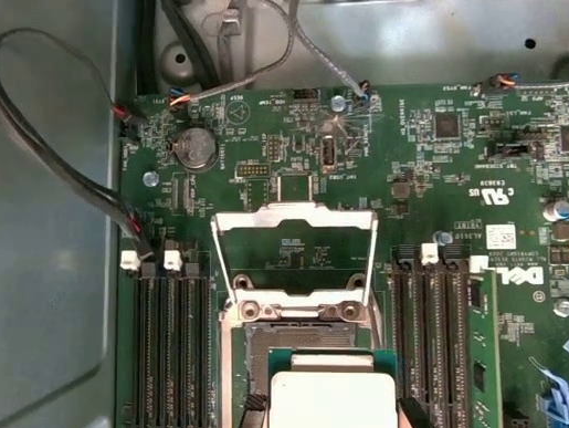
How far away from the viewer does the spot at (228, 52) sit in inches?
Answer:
~9.4 in
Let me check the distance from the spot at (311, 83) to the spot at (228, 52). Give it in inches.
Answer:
~2.0 in
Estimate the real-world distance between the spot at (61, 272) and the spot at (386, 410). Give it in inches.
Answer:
~5.2 in
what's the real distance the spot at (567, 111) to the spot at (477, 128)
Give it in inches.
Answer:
~1.7 in
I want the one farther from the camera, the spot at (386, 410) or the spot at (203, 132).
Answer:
the spot at (203, 132)
